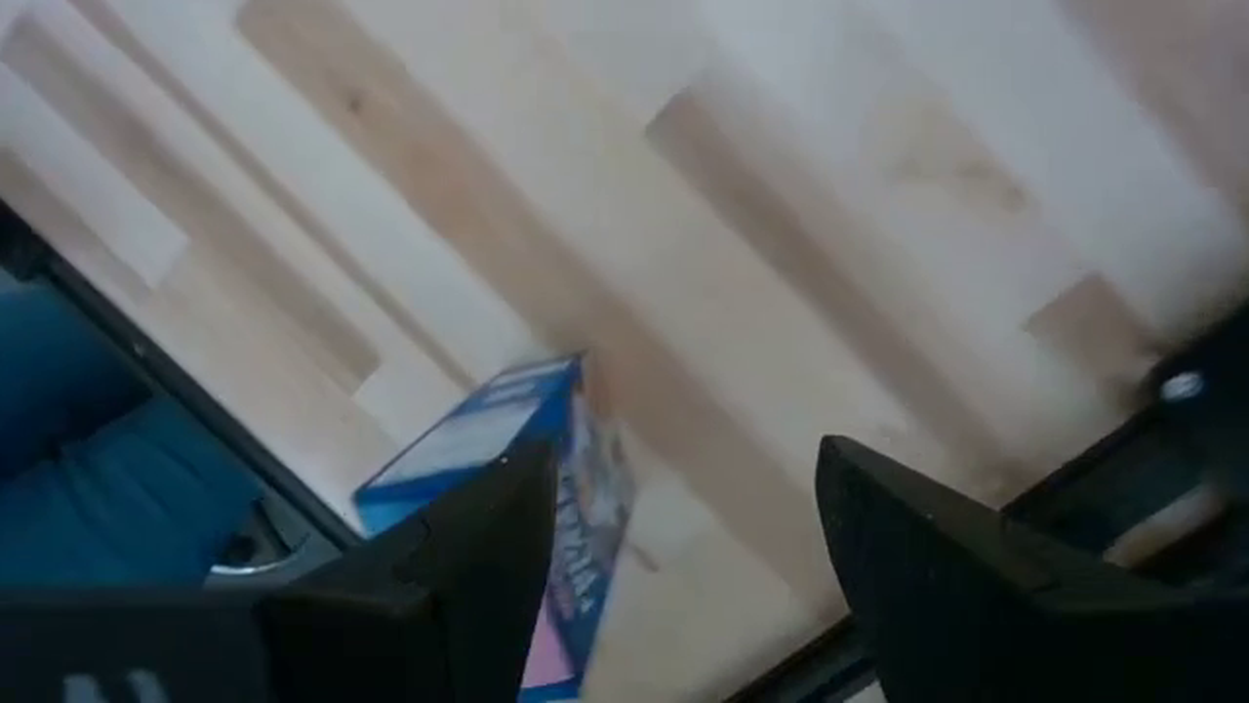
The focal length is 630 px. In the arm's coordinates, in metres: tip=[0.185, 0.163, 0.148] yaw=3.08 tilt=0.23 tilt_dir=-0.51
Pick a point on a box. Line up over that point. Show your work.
Box: at (539, 401)
Going straight down, the gripper lands at: (738, 311)
Offset right in the image ≈ -0.055 m
Offset up in the image ≈ -0.015 m
Image right, in the arm's axes = (cos(yaw), sin(yaw)) = (cos(3.08), sin(3.08)) = (-0.998, 0.062)
Image up, in the arm's axes = (-sin(yaw), cos(yaw)) = (-0.062, -0.998)
Move = offset right × image right + offset up × image up = -0.055 × (-0.998, 0.062) + (-0.015) × (-0.062, -0.998) = (0.056, 0.012) m
New position = tip + move = (0.185, 0.163) + (0.056, 0.012) = (0.241, 0.175) m
Distance to move = √(0.056² + 0.012²) = 0.057 m
Lined up before moving (within 0.02 m)? 0.057 ≥ 0.02, so no
